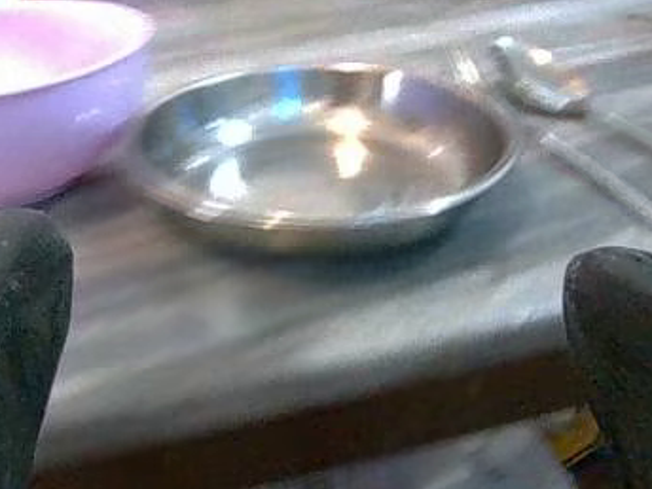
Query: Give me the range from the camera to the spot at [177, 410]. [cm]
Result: 24.0
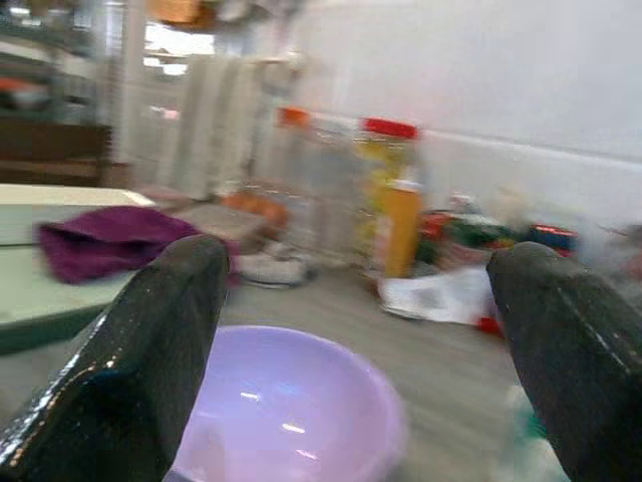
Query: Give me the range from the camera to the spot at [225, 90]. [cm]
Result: 96.1
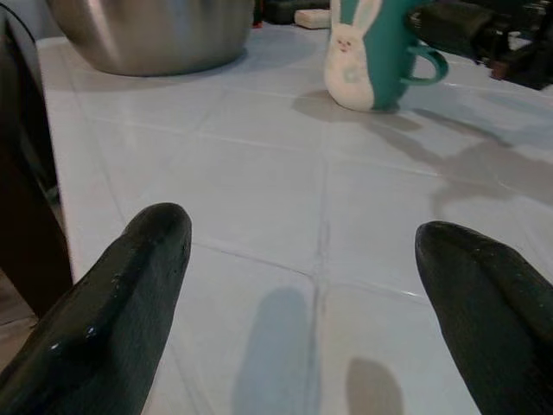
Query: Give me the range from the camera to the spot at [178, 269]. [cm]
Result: 9.2
